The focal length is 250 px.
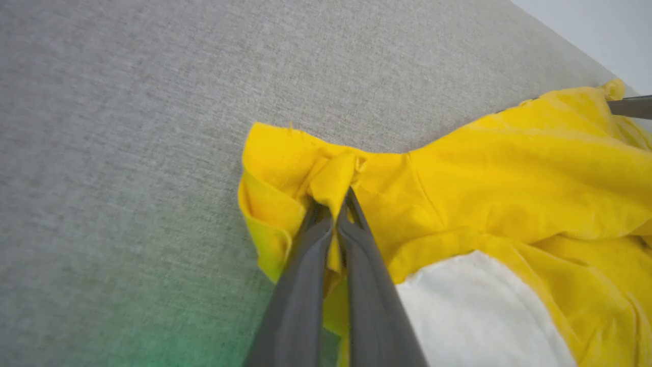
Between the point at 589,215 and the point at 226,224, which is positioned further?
the point at 589,215

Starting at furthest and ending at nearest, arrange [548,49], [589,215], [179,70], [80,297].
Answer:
[548,49] → [589,215] → [179,70] → [80,297]

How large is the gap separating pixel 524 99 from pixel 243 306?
0.652ft

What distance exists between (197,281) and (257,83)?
0.259ft

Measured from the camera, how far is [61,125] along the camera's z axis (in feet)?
0.27

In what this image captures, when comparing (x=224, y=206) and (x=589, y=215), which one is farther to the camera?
(x=589, y=215)

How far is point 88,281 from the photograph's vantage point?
2.82 inches

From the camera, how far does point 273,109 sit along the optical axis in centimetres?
10.4

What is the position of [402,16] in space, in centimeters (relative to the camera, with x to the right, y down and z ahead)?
(4.7, -9.7, 14.9)

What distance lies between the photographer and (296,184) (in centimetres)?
9.7

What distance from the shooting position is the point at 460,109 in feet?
0.44

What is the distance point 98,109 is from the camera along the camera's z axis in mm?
85

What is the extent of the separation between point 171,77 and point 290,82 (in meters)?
0.05

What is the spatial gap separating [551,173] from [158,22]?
0.669 ft

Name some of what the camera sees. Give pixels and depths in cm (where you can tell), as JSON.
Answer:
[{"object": "pale floor", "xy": [610, 31]}, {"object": "T-shirt", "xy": [336, 178], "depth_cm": 8.8}]

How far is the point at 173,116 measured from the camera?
0.301 feet

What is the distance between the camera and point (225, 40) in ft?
0.36

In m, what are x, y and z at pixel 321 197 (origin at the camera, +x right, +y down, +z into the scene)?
(-0.001, 0.008, 0.085)
